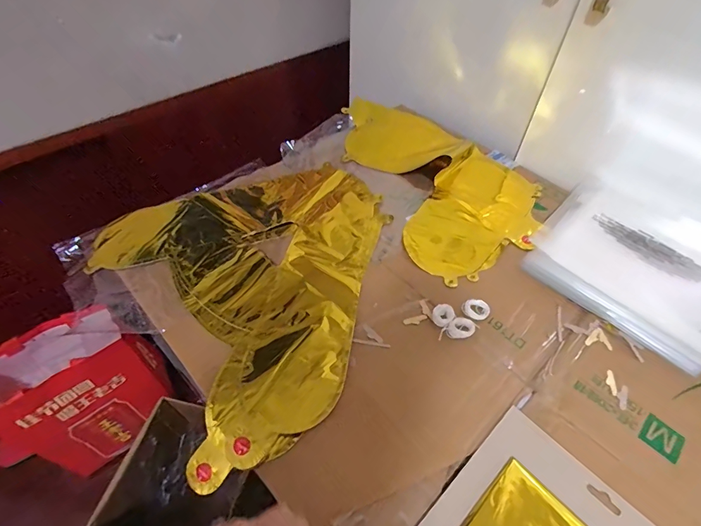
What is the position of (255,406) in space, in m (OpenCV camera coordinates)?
(-0.091, 0.138, 0.366)

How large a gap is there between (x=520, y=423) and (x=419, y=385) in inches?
3.85

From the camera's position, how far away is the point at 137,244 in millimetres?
506

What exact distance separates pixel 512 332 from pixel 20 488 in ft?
4.481

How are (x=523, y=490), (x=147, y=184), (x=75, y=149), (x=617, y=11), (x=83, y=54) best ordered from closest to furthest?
(x=523, y=490) → (x=617, y=11) → (x=83, y=54) → (x=75, y=149) → (x=147, y=184)

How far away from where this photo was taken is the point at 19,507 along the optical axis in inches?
40.99

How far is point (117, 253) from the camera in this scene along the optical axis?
1.631ft

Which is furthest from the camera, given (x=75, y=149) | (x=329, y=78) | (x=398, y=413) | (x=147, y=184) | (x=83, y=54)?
(x=329, y=78)

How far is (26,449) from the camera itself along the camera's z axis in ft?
3.498

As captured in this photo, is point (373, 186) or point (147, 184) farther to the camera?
point (147, 184)

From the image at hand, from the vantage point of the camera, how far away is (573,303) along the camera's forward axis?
0.453 meters

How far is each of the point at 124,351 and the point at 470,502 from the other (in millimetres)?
778

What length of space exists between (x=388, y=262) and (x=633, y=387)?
0.948 ft

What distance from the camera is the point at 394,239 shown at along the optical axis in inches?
20.15

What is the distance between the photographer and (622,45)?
0.482 meters

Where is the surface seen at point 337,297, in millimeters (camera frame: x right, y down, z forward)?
(-15, 40, 445)

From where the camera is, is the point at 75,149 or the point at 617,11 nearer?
the point at 617,11

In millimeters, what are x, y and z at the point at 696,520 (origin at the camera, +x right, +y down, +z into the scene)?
(289, 215, 319)

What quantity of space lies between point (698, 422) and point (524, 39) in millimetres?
529

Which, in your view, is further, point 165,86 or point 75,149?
point 165,86

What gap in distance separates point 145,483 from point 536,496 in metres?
0.820

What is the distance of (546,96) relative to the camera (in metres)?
0.561

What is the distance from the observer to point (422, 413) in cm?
37.5
